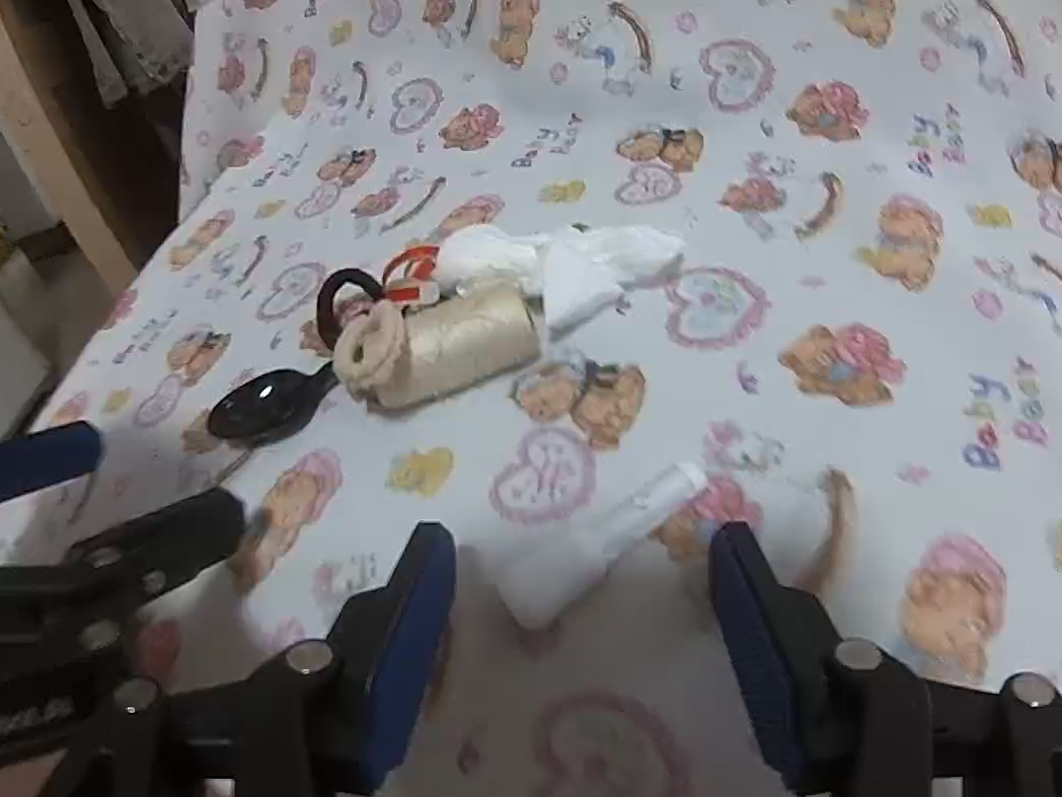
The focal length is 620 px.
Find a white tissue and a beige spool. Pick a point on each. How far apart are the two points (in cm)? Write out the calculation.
White tissue: at (577, 275), depth ≈ 17.9 cm
Beige spool: at (396, 362), depth ≈ 16.1 cm
Offset in the image plane ≈ 5.5 cm
Depth offset = 17.9 - 16.1 = 1.8 cm
Distance = √(offset in the image plane² + depth offset²) = √(5.5² + 1.8²) = 5.8 cm
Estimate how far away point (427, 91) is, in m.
0.298
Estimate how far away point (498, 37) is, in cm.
27.6
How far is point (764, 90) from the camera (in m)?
0.236
